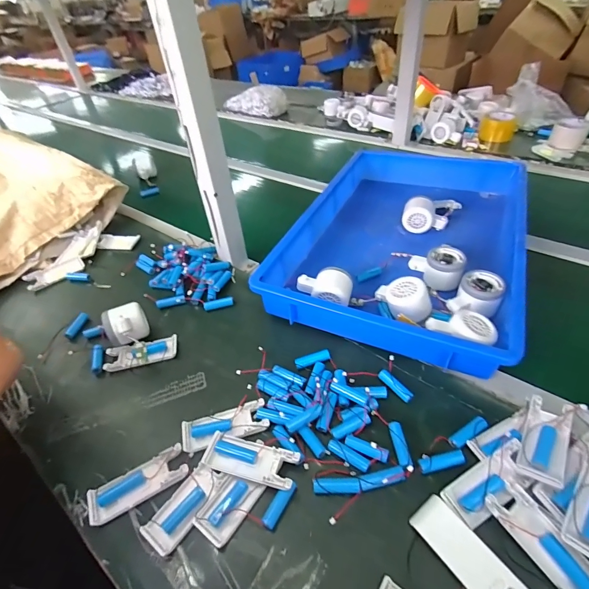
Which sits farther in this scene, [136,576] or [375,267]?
[375,267]

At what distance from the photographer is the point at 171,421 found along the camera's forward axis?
47.3 centimetres

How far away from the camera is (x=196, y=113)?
0.499 m

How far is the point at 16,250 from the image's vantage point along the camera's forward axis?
0.720 metres

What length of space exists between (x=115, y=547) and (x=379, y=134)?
116.1 cm

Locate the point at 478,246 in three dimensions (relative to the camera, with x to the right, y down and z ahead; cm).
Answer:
(35.4, -9.2, 67.4)

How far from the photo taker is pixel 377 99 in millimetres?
1162

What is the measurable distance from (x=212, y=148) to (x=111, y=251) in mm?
371

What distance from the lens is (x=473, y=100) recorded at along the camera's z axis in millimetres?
1101

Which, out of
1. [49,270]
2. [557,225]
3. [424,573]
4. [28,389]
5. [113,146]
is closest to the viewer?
[424,573]

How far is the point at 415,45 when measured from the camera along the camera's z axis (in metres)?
0.859

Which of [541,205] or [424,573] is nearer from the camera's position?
[424,573]

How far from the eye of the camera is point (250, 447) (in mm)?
407

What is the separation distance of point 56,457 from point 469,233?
2.504ft

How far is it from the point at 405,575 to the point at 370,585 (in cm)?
3.3

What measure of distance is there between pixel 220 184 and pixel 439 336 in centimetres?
40.2

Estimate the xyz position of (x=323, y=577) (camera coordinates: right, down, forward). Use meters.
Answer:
(0.027, 0.267, 0.331)

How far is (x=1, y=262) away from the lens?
0.704m

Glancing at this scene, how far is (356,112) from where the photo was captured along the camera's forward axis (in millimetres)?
1122

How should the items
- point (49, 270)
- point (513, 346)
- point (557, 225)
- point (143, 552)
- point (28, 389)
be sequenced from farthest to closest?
1. point (557, 225)
2. point (49, 270)
3. point (28, 389)
4. point (513, 346)
5. point (143, 552)

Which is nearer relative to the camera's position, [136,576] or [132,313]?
[136,576]

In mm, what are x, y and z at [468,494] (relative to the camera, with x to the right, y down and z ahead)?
(176, 203, 356)

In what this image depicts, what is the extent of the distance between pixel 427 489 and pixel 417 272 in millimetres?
337
